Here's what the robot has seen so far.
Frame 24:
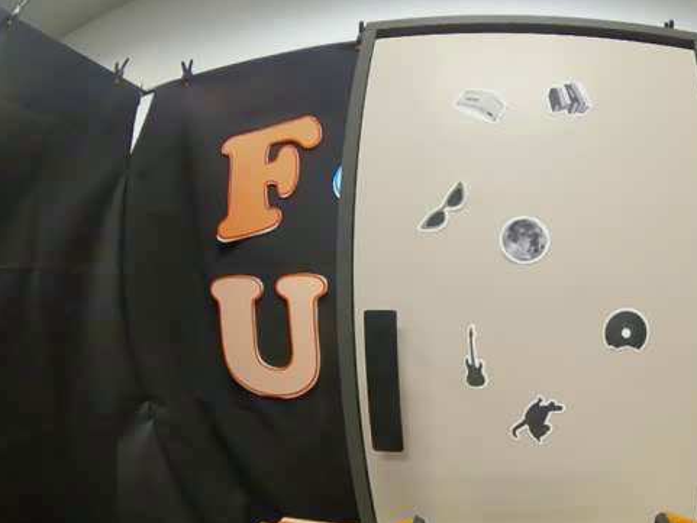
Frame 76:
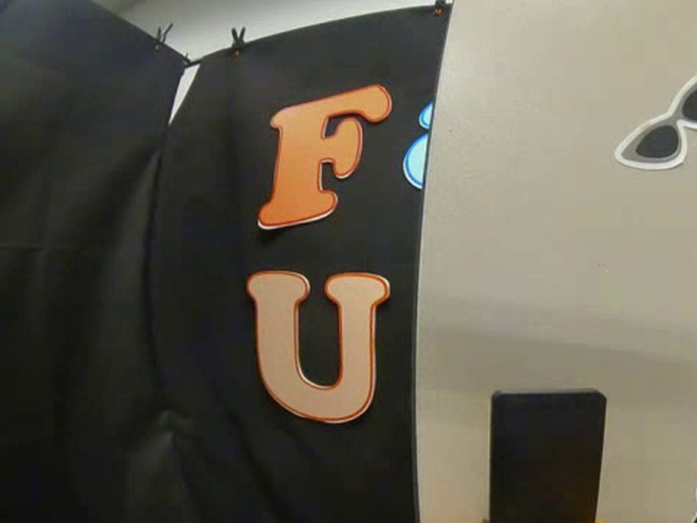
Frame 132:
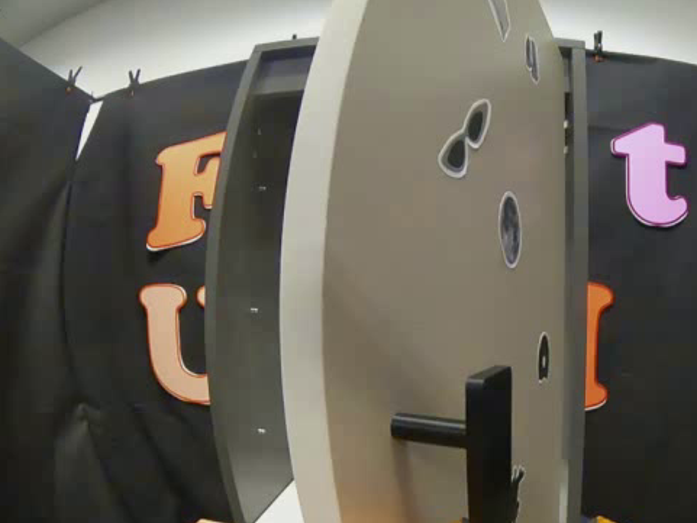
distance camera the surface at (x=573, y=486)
385 millimetres

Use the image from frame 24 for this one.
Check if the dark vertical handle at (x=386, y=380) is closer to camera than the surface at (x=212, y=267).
yes

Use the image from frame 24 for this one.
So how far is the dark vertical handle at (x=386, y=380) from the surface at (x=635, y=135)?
357 millimetres

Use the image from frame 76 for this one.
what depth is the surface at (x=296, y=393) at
835 millimetres

